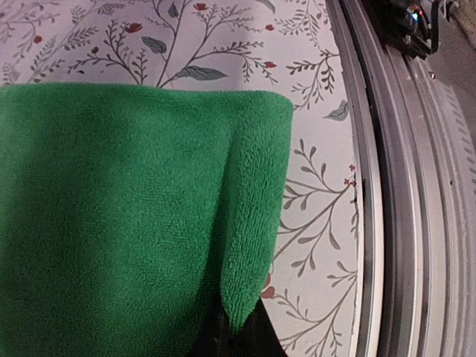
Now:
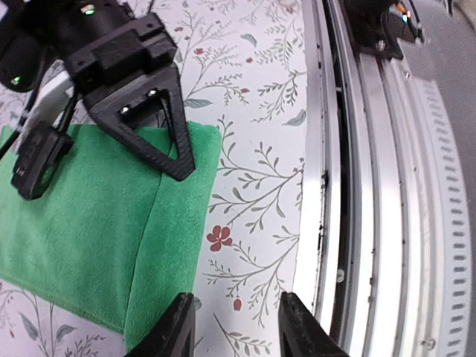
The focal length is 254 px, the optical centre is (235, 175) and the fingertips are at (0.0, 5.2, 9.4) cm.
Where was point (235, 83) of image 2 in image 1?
[255, 53]
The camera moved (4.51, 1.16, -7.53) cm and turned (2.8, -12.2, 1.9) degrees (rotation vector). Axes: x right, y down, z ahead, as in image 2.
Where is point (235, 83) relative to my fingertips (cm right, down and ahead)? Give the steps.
In image 1: (255, 53)
Lens distortion: significant, but it mostly cancels in the depth
Without the rotation = (255, 53) rotated by (-2.8, 12.2, -1.9) degrees = (306, 62)
Shift in x = 306 - 235 = 71 px
Pixels from centre = 306 - 235 = 71 px
Depth = (focal length * move right - pixels from centre * move ahead) / shift = (254 * 4.51 - 71 * (-7.53)) / 71 = (1145.54 - (-534.63)) / 71 = 1680.17 / 71 = 23.7 cm
Right of the camera ~ -0.1 cm
Down from the camera ~ -8.9 cm
From the fingertips = (right, down, depth) - fingertips = (-0.1, -8.9, 23.7) - (0.0, 5.2, 9.4) = (-0.1, -14.1, 14.3) cm
Between the fingers? no
